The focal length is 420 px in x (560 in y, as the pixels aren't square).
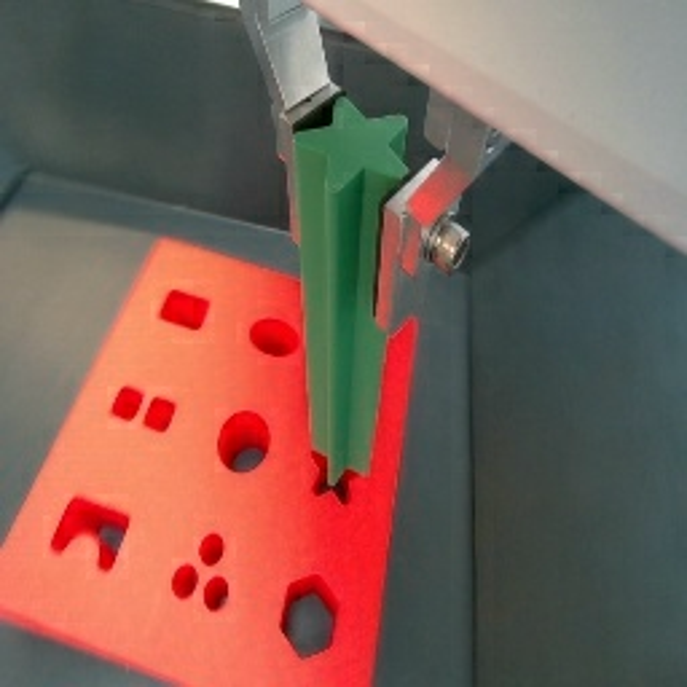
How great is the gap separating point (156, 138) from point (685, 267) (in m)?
0.447

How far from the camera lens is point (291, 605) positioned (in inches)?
11.39

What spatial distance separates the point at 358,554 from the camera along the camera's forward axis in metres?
0.267

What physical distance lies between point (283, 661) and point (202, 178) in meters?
0.339

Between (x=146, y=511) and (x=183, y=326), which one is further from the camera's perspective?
(x=183, y=326)

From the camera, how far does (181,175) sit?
1.400ft

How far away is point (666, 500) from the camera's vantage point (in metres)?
0.244

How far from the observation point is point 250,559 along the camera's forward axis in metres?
0.260

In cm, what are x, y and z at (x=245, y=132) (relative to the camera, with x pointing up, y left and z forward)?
(14.9, 8.5, 39.2)

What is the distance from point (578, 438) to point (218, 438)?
0.831ft

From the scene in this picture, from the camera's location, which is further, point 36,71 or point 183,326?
point 36,71

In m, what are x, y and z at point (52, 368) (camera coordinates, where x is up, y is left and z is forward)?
(-0.017, 0.244, 0.358)

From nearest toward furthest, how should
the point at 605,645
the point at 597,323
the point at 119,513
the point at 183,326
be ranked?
1. the point at 605,645
2. the point at 119,513
3. the point at 597,323
4. the point at 183,326

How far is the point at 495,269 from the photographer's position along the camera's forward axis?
41.6 centimetres

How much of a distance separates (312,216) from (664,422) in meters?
0.256

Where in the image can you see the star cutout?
(339,487)

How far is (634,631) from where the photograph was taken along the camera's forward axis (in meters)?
0.232

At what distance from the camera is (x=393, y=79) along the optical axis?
34.5cm
